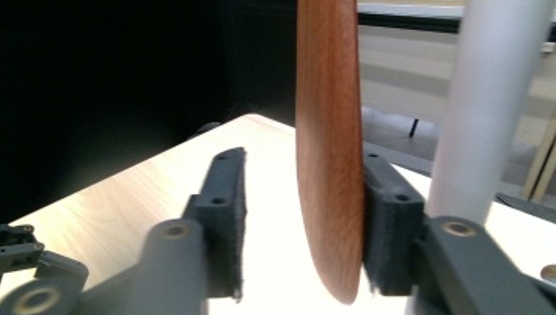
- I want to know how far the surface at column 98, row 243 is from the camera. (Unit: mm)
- roughly 416 mm
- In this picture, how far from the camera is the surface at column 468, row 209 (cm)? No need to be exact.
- roughly 12 cm
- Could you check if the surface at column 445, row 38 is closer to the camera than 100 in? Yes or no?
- yes
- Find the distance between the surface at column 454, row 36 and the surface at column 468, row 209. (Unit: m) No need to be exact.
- roughly 1.35 m
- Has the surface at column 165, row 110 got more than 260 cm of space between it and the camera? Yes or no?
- no
